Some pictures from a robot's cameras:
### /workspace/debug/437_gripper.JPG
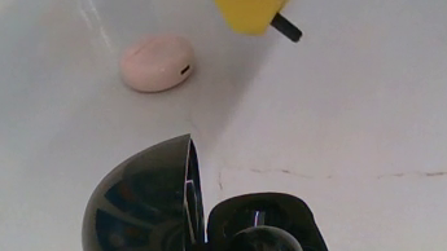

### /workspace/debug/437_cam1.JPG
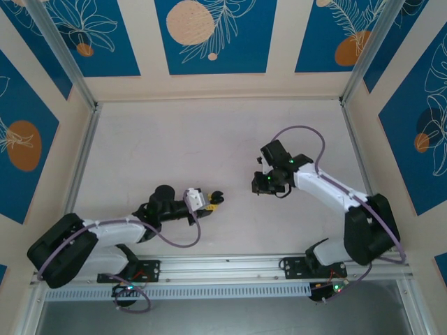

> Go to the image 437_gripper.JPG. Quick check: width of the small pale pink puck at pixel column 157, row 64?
roughly 4.8cm
